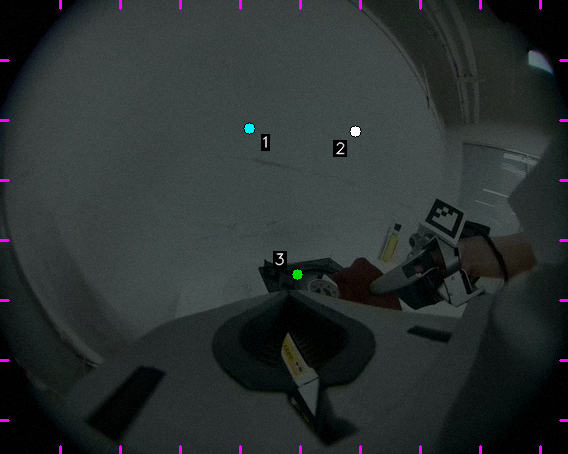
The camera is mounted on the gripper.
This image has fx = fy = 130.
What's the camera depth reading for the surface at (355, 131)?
Roughly 33.2 centimetres.
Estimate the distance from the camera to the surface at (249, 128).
Roughly 22.8 centimetres.
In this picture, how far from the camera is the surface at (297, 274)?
Roughly 26.0 centimetres.
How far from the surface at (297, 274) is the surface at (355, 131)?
Roughly 43.7 centimetres.
